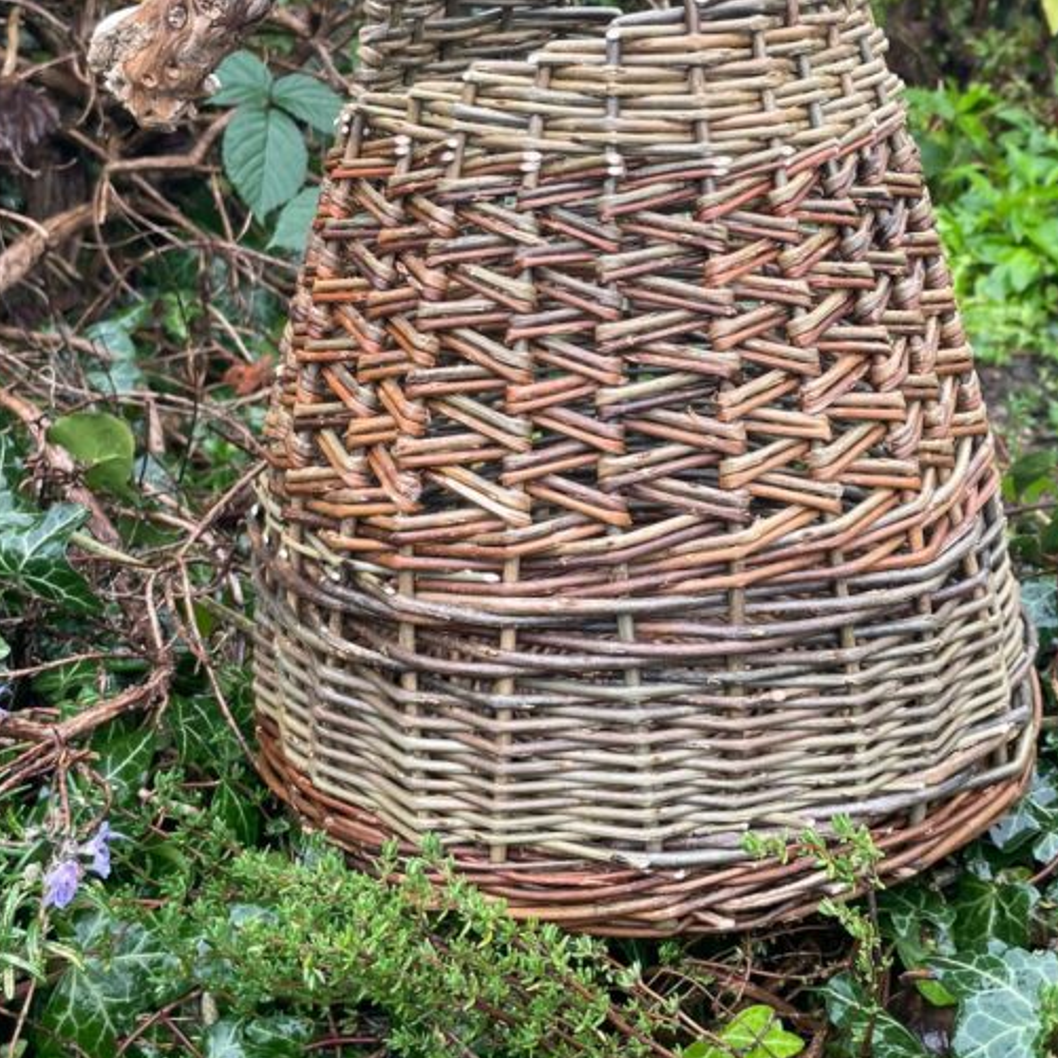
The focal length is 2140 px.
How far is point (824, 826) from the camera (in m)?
0.657
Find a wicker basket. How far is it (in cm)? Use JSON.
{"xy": [636, 448], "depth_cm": 64.3}
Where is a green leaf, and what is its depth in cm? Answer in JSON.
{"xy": [106, 987], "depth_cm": 69.8}
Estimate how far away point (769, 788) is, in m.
0.649
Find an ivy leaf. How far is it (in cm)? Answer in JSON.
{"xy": [1010, 1006], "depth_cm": 65.2}
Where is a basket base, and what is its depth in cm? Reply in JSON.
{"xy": [662, 894], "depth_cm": 64.3}
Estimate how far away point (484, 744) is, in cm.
64.6
